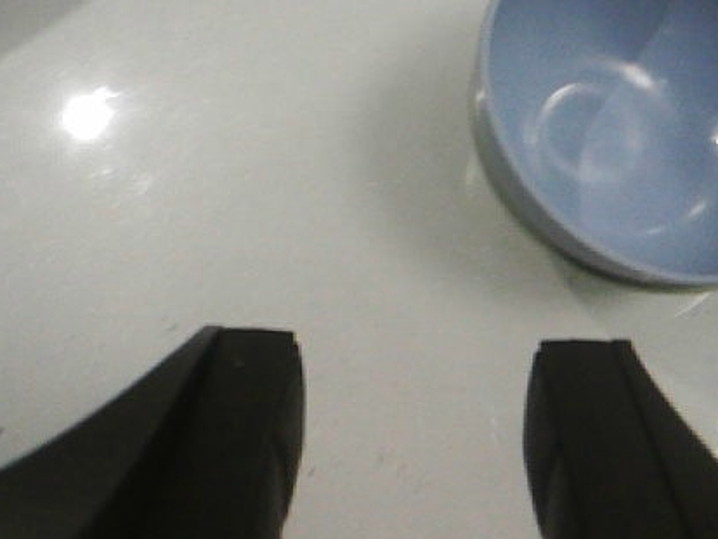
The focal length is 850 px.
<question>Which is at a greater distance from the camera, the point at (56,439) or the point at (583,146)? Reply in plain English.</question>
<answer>The point at (583,146) is further.</answer>
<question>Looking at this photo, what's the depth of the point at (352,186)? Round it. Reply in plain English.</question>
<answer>That's 35 cm.</answer>
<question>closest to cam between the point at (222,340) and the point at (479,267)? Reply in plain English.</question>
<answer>That would be the point at (222,340).</answer>
